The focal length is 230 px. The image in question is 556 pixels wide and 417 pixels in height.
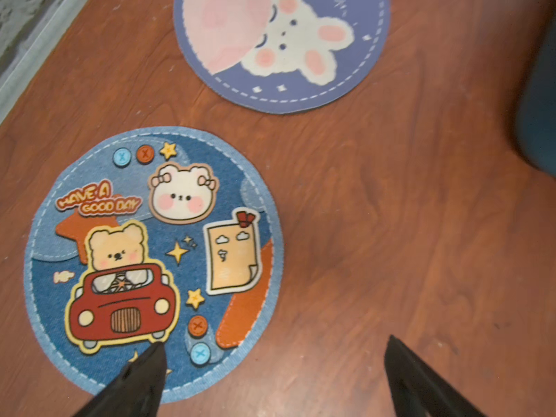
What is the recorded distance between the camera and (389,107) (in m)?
0.187

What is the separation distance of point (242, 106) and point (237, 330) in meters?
0.156

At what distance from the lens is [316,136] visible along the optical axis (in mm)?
183

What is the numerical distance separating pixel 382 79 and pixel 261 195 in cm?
13.2

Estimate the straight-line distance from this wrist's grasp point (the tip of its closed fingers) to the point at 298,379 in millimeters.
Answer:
84

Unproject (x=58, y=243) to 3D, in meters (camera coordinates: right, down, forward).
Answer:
(-0.157, 0.024, 0.167)

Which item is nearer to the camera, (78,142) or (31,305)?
(31,305)

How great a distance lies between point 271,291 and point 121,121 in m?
0.169

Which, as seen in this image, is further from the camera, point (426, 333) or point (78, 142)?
point (78, 142)

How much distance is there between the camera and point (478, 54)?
0.195 m

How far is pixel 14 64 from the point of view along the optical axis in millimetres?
191

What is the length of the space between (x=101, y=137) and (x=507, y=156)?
0.315m

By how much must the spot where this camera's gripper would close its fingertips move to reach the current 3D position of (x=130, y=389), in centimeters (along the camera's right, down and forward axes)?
(-4.5, -0.1, -2.5)

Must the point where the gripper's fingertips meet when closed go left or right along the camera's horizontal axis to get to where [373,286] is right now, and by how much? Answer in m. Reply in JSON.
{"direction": "right", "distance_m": 0.068}

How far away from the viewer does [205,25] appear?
195mm

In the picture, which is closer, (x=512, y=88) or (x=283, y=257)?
(x=283, y=257)

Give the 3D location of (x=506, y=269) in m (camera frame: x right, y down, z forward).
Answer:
(0.166, 0.042, 0.168)

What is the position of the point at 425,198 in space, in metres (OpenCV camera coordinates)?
(0.111, -0.006, 0.176)

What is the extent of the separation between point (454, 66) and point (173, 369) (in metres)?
0.302

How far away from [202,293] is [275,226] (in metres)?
0.067

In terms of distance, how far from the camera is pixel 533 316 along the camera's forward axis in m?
0.164

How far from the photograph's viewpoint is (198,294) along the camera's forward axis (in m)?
0.162

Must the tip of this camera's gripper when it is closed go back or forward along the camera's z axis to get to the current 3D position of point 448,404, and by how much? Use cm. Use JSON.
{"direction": "back", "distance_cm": 3.4}

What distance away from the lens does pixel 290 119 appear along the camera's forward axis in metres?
0.185

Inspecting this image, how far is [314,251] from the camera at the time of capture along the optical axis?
0.169 m
